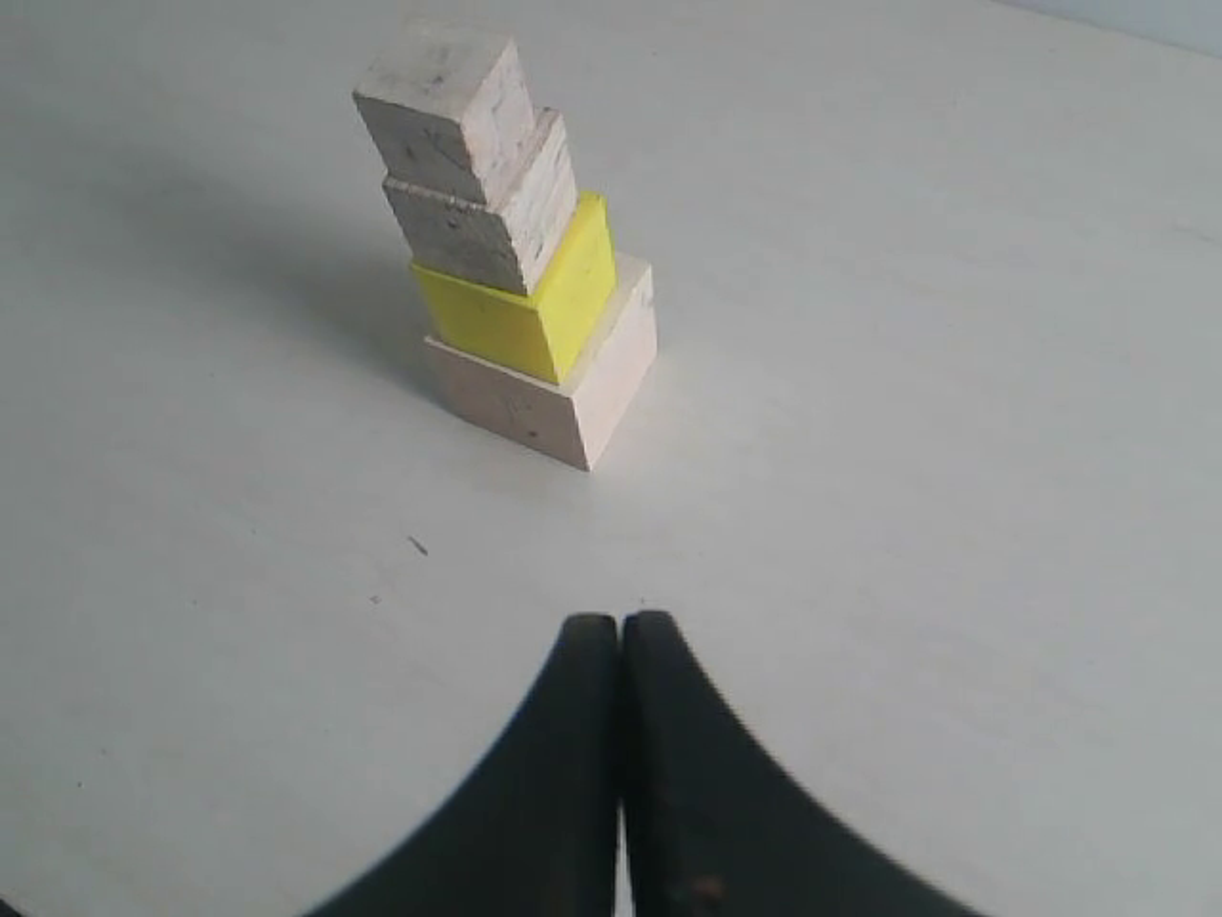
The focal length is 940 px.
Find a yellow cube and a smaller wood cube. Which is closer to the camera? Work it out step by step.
Yellow cube: at (524, 304), depth: about 36.4 cm
Smaller wood cube: at (489, 222), depth: about 32.5 cm
Depths: 32.5 < 36.4
Answer: smaller wood cube
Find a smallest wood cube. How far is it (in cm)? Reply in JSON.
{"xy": [449, 104], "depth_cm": 29.4}
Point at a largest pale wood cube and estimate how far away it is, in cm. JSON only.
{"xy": [545, 390], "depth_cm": 41.6}
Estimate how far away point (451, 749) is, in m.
0.421
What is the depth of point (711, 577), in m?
0.445
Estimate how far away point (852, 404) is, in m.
0.481
